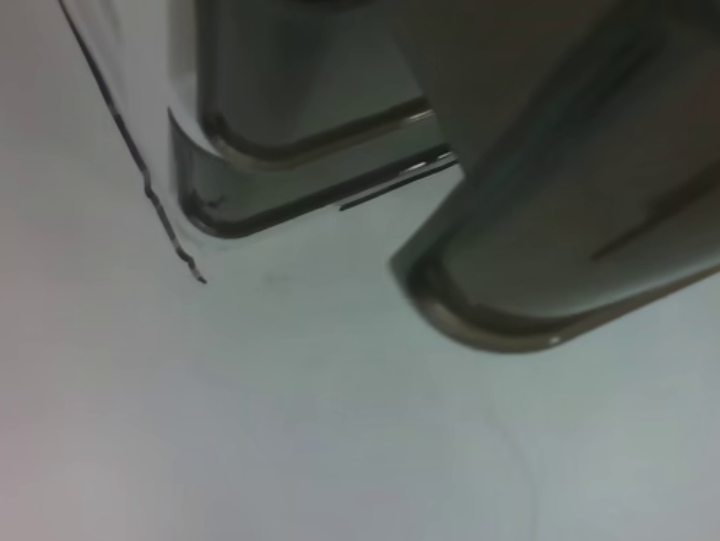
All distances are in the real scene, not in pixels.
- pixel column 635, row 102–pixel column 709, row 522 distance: 30.8 centimeters.
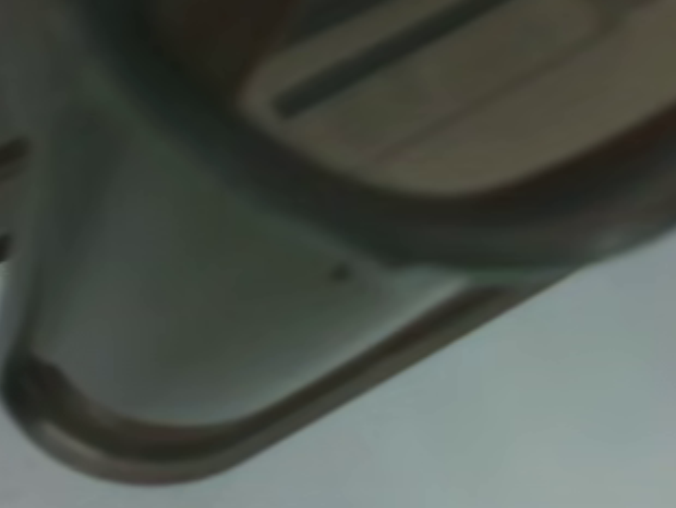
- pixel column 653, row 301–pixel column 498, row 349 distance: 4.5 centimeters.
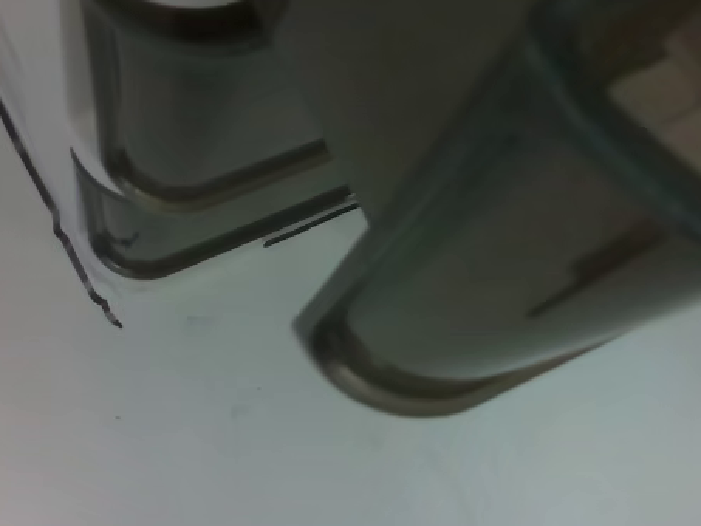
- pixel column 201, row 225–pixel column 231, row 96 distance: 11.7 centimeters.
